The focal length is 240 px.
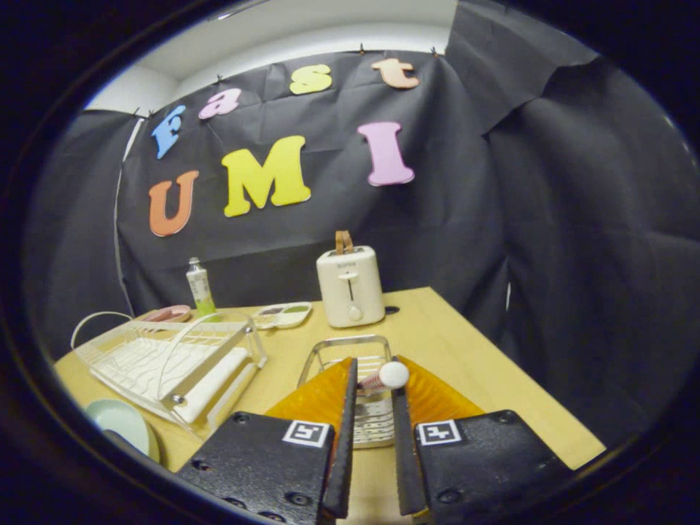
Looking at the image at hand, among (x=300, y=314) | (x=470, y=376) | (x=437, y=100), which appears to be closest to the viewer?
(x=470, y=376)

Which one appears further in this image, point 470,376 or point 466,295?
point 466,295

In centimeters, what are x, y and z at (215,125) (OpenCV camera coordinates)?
(-65.5, -72.9, 75.8)

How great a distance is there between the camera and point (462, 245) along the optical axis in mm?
757

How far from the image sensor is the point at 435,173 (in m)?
0.750

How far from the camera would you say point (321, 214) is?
77.8 centimetres

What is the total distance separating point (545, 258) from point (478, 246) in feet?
0.877

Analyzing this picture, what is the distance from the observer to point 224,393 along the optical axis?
0.820ft

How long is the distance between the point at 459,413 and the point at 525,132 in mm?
802

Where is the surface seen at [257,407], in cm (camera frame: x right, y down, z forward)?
(-12.8, 21.3, 22.9)

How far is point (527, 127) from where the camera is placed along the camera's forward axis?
16.59 inches

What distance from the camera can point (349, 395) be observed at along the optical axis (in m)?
0.097

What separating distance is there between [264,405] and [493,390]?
0.940ft

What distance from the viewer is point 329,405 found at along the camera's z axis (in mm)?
88

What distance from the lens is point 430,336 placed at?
1.247ft

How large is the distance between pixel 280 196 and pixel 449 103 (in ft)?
2.722

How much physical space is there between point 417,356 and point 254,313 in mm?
485

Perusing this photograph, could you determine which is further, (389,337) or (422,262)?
(422,262)

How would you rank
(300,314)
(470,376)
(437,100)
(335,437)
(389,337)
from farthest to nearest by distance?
(437,100) > (300,314) > (389,337) > (470,376) > (335,437)

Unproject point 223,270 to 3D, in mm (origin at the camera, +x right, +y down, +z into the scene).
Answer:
(-483, 33, 798)

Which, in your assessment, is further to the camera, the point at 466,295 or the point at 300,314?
the point at 466,295

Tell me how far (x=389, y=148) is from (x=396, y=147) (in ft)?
0.090

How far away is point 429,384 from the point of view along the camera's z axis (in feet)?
0.331
